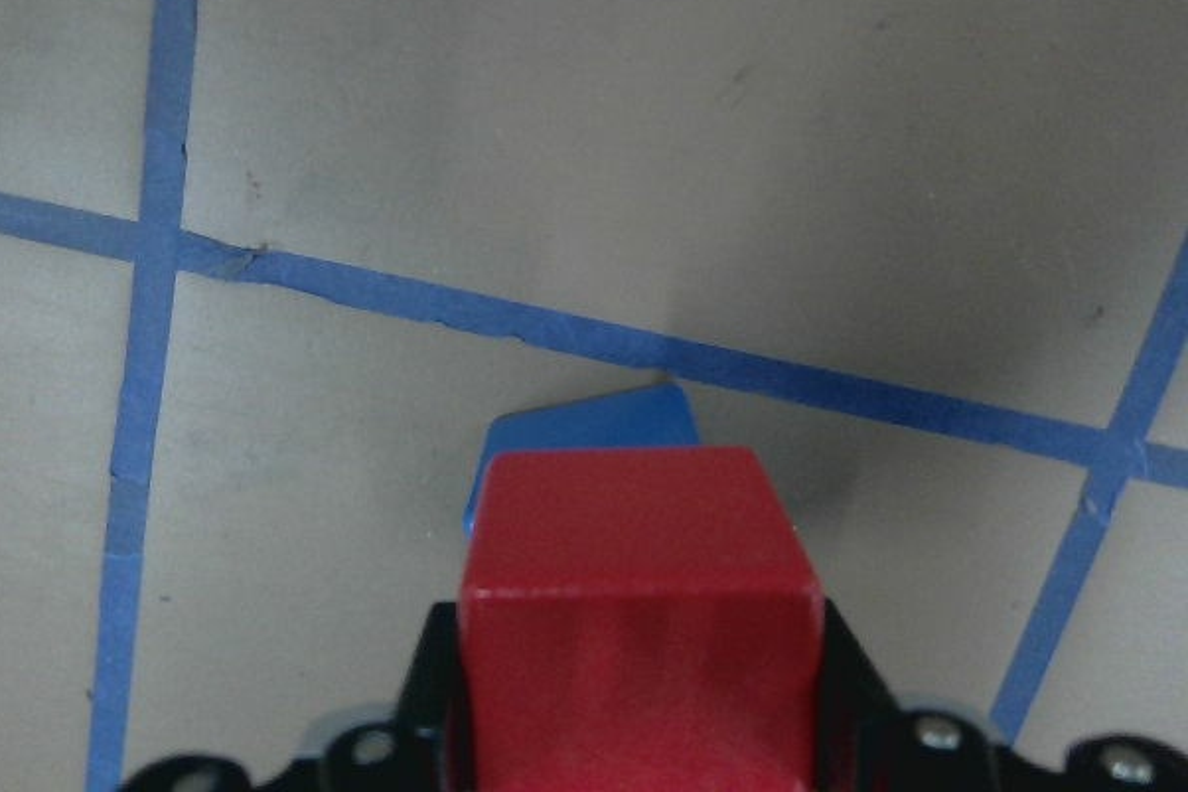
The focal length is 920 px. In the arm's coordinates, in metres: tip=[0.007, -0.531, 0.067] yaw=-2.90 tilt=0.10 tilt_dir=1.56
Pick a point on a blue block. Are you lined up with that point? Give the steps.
Blue block: pixel (650, 415)
Going straight down, the gripper lands at: (628, 648)
Error right in the image ≈ 0.008 m
Error up in the image ≈ 0.026 m
Image right, in the arm's axes = (cos(yaw), sin(yaw)) = (cos(-2.90), sin(-2.90)) = (-0.971, -0.239)
Image up, in the arm's axes = (-sin(yaw), cos(yaw)) = (0.239, -0.971)
Move = error right × image right + error up × image up = 0.008 × (-0.971, -0.239) + 0.026 × (0.239, -0.971) = (-0.002, -0.027) m
Target = tip + move = (0.007, -0.531) + (-0.002, -0.027) = (0.005, -0.558) m
Length of the move = √((-0.002)² + (-0.027)²) = 0.027 m
Lined up (within 0.02 m)? 0.027 ≥ 0.02, so no
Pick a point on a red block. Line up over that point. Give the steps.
Red block: pixel (642, 603)
Going straight down, the gripper lands at: (628, 648)
Error right in the image ≈ 0.001 m
Error up in the image ≈ 0.025 m
Image right, in the arm's axes = (cos(yaw), sin(yaw)) = (cos(-2.90), sin(-2.90)) = (-0.971, -0.239)
Image up, in the arm's axes = (-sin(yaw), cos(yaw)) = (0.239, -0.971)
Move = error right × image right + error up × image up = 0.001 × (-0.971, -0.239) + 0.025 × (0.239, -0.971) = (0.005, -0.025) m
Target = tip + move = (0.007, -0.531) + (0.005, -0.025) = (0.012, -0.556) m
Length of the move = √(0.005² + (-0.025)²) = 0.025 m
Lined up before the move (within 0.02 m)? 0.025 ≥ 0.02, so no
